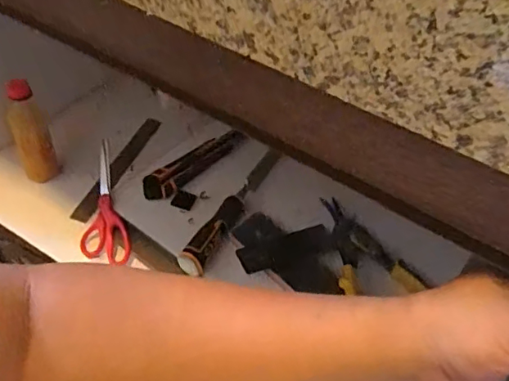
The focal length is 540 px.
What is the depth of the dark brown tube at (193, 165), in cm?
82.4
